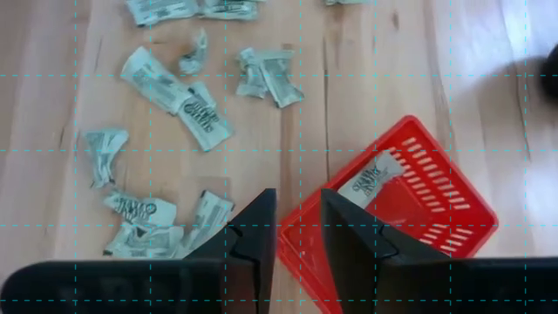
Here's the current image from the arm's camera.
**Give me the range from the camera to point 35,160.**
Its depth is about 226 millimetres.

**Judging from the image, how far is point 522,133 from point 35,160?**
~472 millimetres

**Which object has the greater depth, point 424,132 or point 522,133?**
Farther: point 522,133

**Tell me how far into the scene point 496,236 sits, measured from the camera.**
Roughly 280 millimetres from the viewpoint.

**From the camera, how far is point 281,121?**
266 millimetres from the camera.

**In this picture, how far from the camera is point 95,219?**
225 millimetres or so.

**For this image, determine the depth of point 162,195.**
Depth: 237 millimetres.

